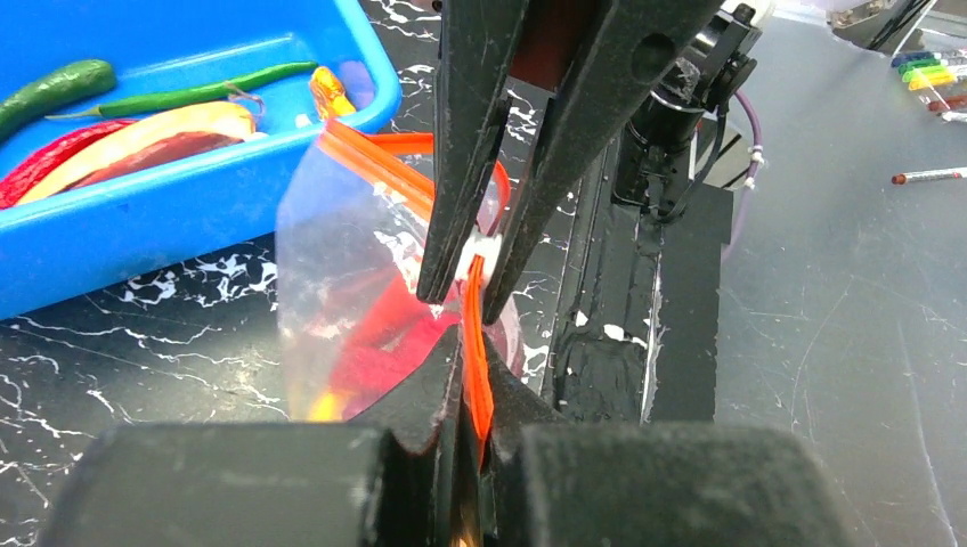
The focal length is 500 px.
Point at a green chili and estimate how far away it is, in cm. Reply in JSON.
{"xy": [169, 99], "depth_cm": 47.2}
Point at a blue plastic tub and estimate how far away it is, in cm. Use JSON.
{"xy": [98, 234], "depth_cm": 32.0}
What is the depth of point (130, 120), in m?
0.447
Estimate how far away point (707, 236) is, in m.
0.451
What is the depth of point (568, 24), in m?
0.114
